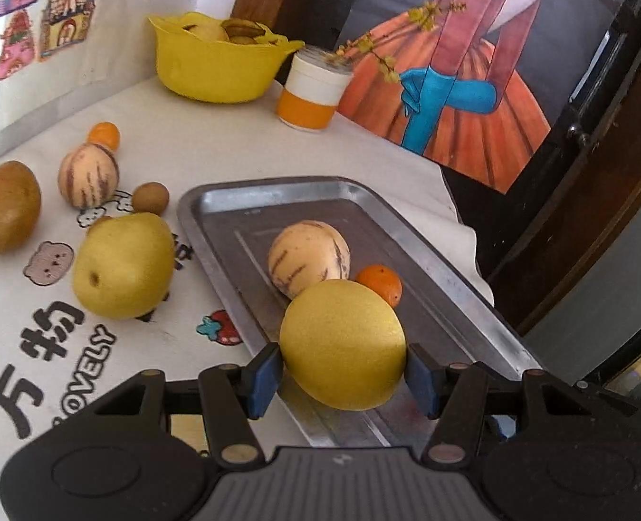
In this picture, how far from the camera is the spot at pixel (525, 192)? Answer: I'd say 88.2 centimeters.
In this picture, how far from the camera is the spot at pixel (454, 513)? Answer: I'd say 4.1 centimeters.
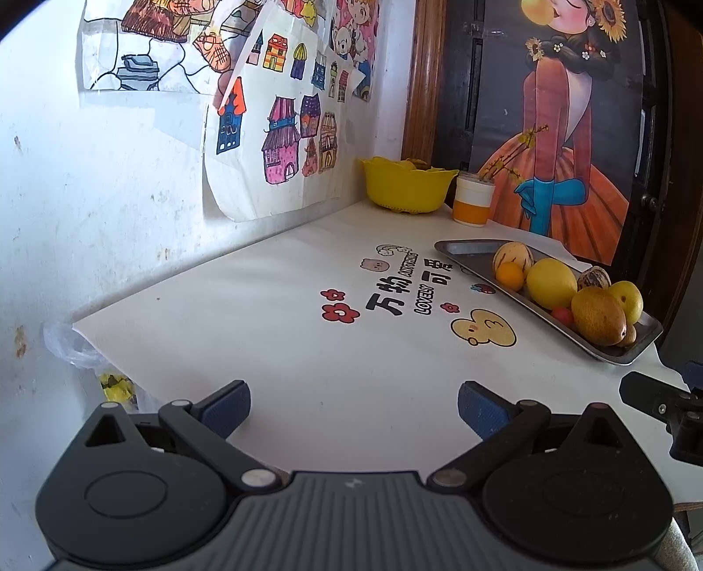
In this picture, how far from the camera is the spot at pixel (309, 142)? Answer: I'd say 40.6 centimeters.
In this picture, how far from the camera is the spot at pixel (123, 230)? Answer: I'd say 19.3 centimeters.
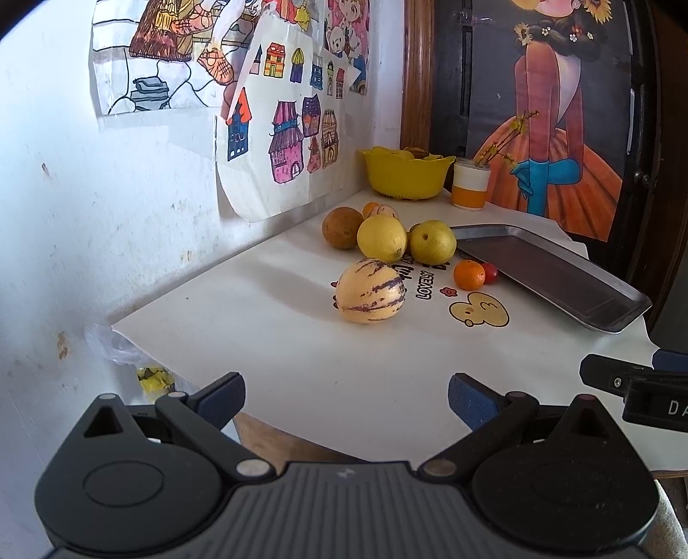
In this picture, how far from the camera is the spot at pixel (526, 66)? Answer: I'd say 67.6 centimeters.
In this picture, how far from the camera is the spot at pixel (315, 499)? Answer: I'd say 5.0 centimeters.
